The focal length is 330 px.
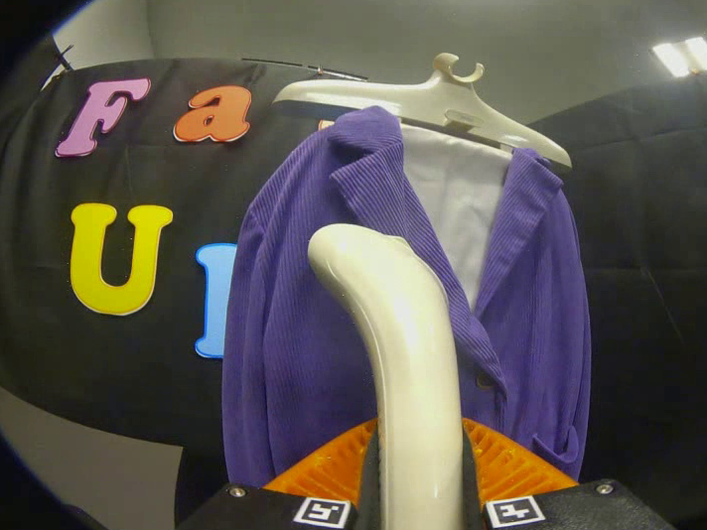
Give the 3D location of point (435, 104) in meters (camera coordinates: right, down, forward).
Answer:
(0.081, -0.206, 0.313)

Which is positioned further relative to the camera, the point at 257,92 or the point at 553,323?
the point at 257,92

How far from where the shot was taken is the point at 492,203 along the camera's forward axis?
0.978 feet

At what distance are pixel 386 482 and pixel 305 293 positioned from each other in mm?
165

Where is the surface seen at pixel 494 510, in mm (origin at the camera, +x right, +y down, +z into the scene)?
(31, 72, 53)

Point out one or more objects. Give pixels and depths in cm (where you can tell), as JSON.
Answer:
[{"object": "cream plastic hanger", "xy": [430, 103]}, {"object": "purple corduroy jacket", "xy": [301, 327], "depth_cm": 23.1}, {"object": "cream-white garment steamer", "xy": [410, 386], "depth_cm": 10.8}, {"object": "white shirt", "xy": [460, 198], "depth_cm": 29.4}]

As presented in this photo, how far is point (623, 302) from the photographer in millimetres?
554

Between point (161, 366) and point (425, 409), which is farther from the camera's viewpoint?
point (161, 366)

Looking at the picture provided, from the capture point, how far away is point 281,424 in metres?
0.21

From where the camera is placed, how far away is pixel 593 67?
1409 mm

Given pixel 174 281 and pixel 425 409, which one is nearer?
pixel 425 409

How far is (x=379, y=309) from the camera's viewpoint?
0.410 ft

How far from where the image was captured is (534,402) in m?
0.25

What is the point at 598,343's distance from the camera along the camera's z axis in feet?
1.96

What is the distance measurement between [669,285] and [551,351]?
49.4cm

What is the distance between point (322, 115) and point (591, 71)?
2.41 metres

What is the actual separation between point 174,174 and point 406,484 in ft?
2.90

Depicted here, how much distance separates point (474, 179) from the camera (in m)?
0.30
